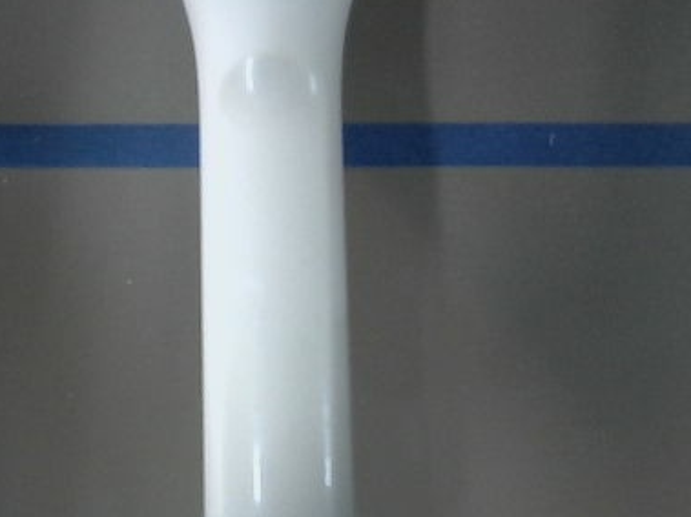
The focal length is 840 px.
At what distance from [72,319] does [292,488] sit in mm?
83

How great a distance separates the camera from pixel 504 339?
0.210 metres

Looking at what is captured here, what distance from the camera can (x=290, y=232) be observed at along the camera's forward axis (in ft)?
0.471

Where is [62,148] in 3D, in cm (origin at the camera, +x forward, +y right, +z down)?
(18.8, -6.5, -2.5)

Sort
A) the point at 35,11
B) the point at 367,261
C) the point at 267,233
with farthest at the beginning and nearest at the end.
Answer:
the point at 367,261, the point at 35,11, the point at 267,233

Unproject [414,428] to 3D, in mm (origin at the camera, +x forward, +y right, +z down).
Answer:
(213, 17, 43)

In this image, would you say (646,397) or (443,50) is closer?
(443,50)

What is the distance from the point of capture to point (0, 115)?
185 mm

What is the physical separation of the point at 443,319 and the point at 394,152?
0.043 meters

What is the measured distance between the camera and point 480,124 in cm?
19.6

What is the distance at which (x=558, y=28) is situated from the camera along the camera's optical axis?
7.59 inches

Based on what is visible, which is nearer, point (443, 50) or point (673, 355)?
point (443, 50)

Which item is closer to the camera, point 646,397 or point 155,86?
point 155,86

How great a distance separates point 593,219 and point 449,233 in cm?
3.4

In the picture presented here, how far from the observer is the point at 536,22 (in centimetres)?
19.2

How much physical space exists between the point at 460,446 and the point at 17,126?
0.435 ft

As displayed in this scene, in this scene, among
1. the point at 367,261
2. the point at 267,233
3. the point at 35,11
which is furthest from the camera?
the point at 367,261

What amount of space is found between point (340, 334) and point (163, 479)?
0.085m

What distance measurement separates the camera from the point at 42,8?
0.180 m

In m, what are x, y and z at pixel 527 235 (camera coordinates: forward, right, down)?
(0.204, 0.043, -0.005)

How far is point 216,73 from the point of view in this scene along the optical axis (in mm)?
145

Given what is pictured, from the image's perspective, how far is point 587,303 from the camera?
0.209 m

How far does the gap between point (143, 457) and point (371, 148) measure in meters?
0.096
